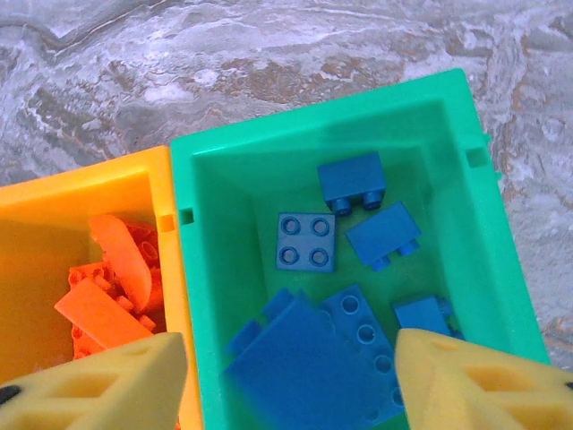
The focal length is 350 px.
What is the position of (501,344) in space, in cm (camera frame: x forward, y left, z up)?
(11.9, -7.3, -4.4)

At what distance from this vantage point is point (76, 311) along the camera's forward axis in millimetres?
169

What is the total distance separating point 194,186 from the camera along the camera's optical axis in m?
0.143

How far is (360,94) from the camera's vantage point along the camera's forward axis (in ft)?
0.444

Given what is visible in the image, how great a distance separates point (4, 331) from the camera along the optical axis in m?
0.175

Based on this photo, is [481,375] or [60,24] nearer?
[481,375]

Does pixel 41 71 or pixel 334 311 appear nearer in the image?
pixel 334 311

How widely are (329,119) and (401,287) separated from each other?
0.105 metres

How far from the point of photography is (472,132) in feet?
0.406

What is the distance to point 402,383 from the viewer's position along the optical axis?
0.297 ft

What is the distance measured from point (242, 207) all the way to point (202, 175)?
0.151 ft

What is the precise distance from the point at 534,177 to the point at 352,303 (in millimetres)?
121

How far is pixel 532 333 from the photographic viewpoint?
4.42 inches

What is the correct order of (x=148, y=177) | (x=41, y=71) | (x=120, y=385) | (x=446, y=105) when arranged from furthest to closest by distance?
(x=41, y=71) → (x=148, y=177) → (x=446, y=105) → (x=120, y=385)

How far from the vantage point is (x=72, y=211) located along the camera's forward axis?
0.186 metres

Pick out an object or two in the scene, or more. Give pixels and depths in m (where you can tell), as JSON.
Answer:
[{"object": "green container", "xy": [233, 197], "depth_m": 0.181}, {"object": "large blue brick", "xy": [300, 363]}]

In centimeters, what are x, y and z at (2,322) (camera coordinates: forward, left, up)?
(17.5, 14.4, -5.4)

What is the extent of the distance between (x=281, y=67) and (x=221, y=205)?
115 millimetres
